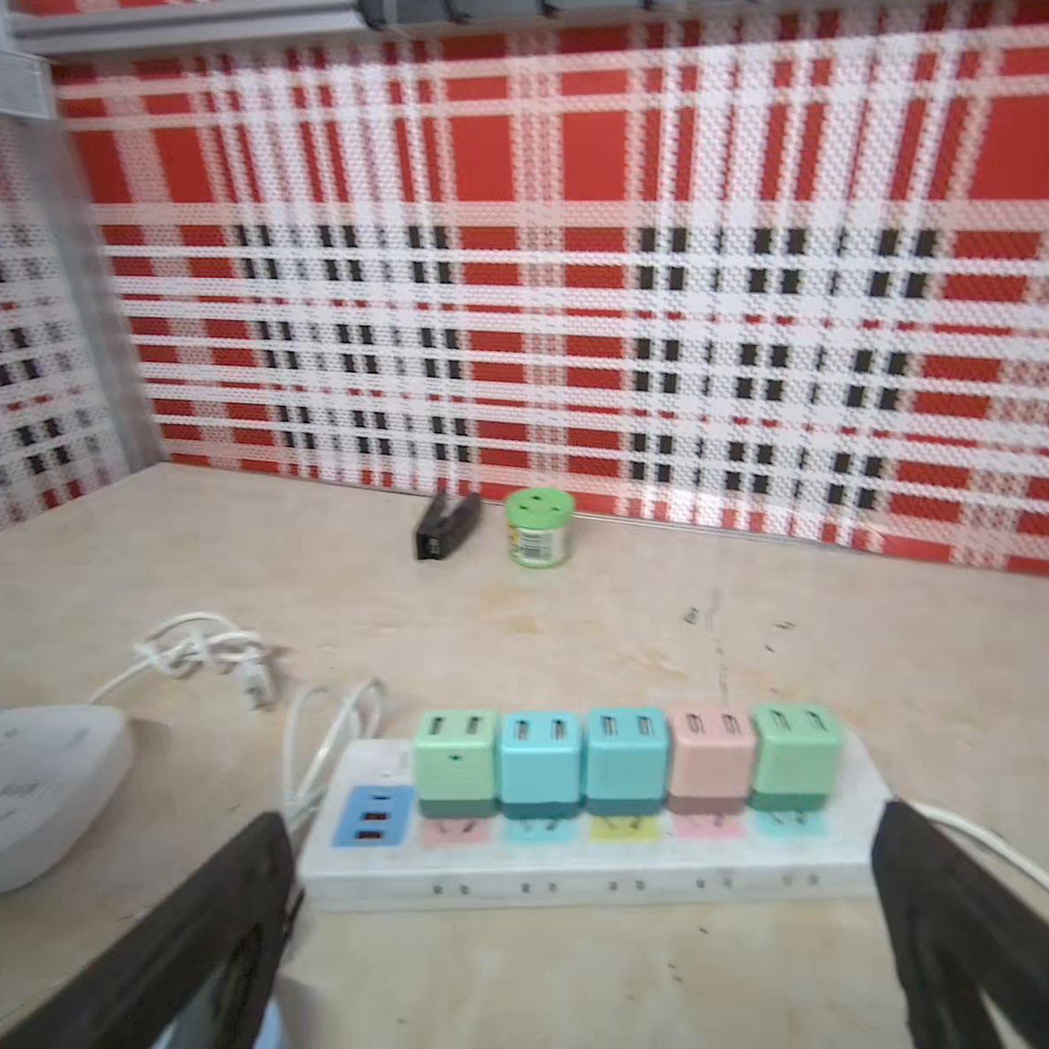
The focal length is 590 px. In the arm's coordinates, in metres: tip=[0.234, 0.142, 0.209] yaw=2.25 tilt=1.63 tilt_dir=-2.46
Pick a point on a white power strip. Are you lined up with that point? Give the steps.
White power strip: pixel (398, 861)
Where the gripper would land if lowered straight down: below the image
Offset right in the image ~ -0.082 m
Offset up in the image ~ 0.128 m
Image right, in the arm's axes = (cos(yaw), sin(yaw)) = (cos(2.25), sin(2.25)) = (-0.628, 0.778)
Image up, in the arm's axes = (-sin(yaw), cos(yaw)) = (-0.778, -0.628)
Move = offset right * image right + offset up * image up = -0.082 * (-0.628, 0.778) + 0.128 * (-0.778, -0.628) = (-0.048, -0.144) m
New position = tip + move = (0.234, 0.142) + (-0.048, -0.144) = (0.186, -0.002) m
Length of the move = sqrt((-0.048)**2 + (-0.144)**2) = 0.152 m
Lined up (within 0.02 m)? 0.152 >= 0.02, so no
